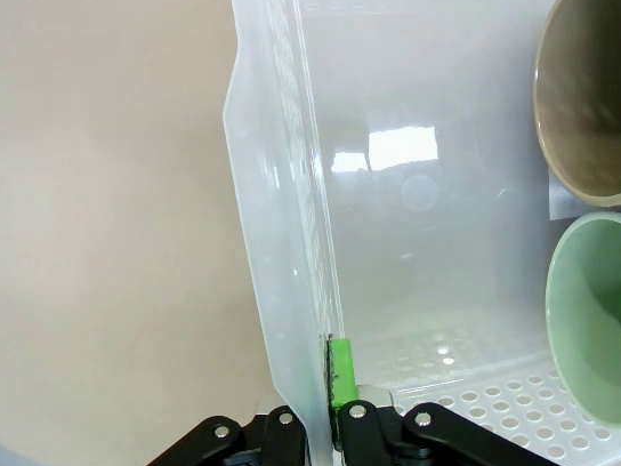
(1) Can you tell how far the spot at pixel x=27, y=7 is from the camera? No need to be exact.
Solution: About 21 cm.
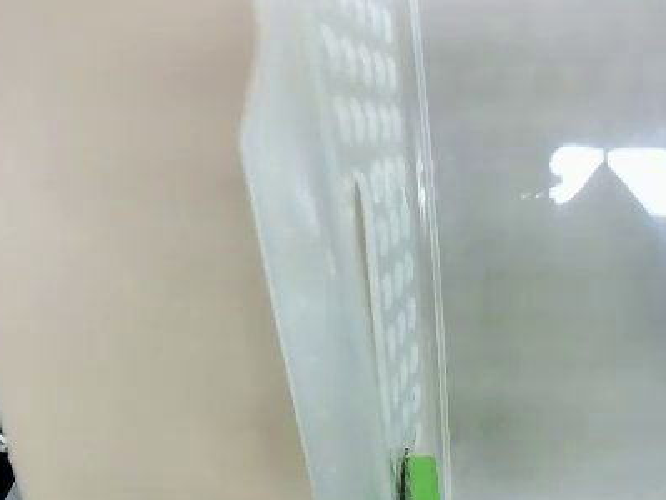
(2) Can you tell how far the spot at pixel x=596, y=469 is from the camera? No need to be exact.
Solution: About 18 cm.
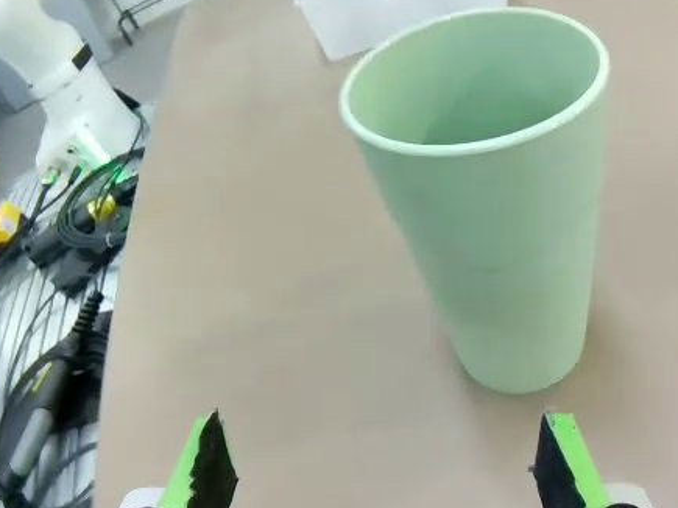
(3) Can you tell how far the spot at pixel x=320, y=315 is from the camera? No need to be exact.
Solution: About 33 cm.
